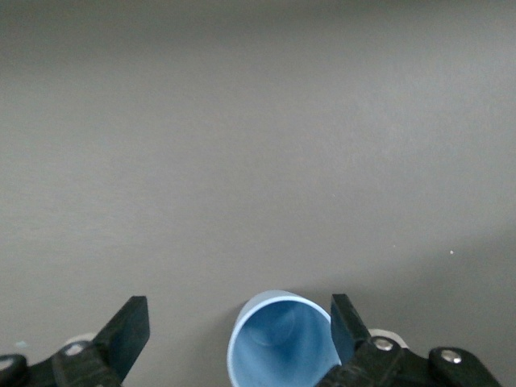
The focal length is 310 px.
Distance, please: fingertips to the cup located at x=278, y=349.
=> 0.165 metres
